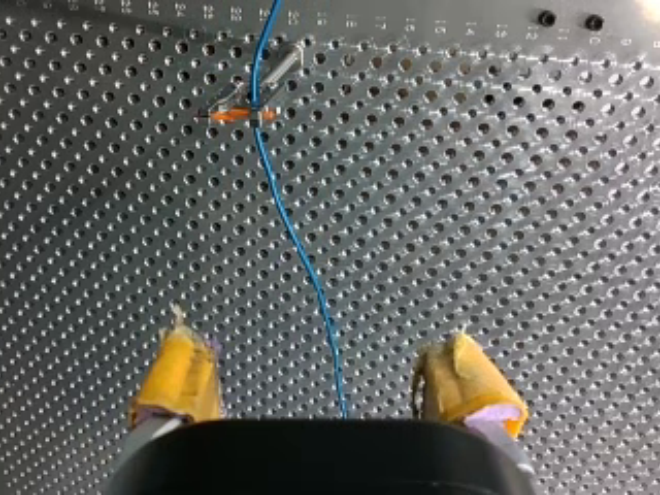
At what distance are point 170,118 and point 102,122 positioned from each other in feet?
0.18

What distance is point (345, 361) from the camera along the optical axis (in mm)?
557

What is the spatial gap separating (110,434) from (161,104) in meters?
0.36

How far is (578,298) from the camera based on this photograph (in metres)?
0.50

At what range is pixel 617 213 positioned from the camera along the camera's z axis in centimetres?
46.6

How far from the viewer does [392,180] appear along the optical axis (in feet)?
1.56

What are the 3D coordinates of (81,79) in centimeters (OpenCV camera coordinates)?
(-18.7, -12.6, 46.8)

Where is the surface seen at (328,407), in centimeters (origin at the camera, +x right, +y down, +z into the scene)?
(-0.1, 15.1, 58.3)

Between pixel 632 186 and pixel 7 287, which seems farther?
pixel 7 287

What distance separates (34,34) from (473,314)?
0.40 m

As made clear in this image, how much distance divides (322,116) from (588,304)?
258 millimetres

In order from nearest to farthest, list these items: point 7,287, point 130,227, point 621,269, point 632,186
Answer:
point 632,186, point 621,269, point 130,227, point 7,287

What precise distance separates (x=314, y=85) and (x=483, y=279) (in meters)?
0.20

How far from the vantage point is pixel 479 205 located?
475 millimetres

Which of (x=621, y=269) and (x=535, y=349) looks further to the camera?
(x=535, y=349)

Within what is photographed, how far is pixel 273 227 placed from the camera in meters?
0.51

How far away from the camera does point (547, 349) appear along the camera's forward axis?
526mm

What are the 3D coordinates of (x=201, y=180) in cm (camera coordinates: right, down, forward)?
(-10.3, -5.3, 49.3)

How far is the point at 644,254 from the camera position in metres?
0.48

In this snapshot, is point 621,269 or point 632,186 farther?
point 621,269

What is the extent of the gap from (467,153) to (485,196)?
38 millimetres

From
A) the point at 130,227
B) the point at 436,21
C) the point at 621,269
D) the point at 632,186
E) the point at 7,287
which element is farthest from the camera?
the point at 7,287

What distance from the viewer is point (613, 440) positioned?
0.56 meters
